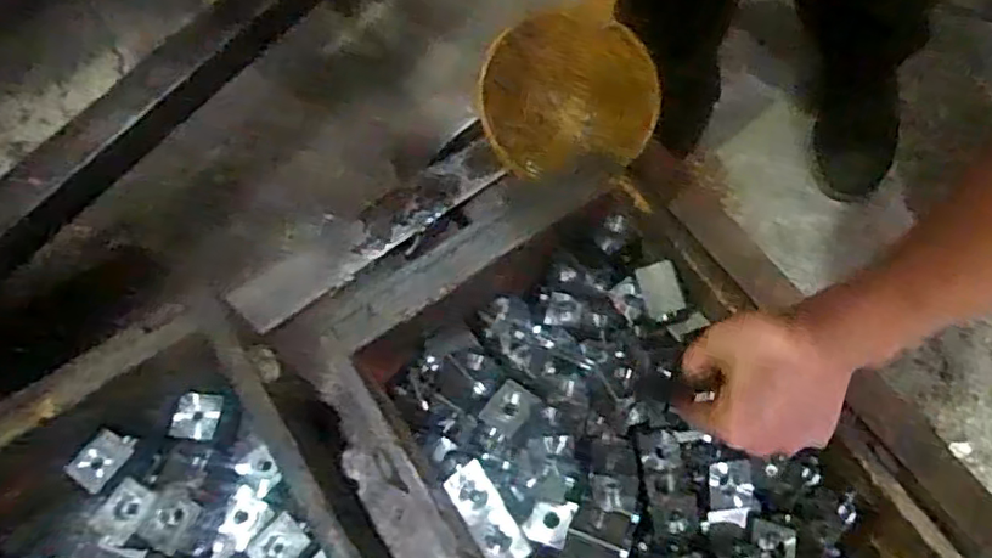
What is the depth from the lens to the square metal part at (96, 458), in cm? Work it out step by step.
Edge pixels: (129, 436), (83, 489)
Actual size across the view: about 4.7 cm
Apparent size = sqrt((129 - 83)^2 + (489 - 436)^2) = 70 px
Focal length: about 740 px
Depth = focal length * actual size / apparent size = 740 * 4.7 / 70 = 49.7 cm
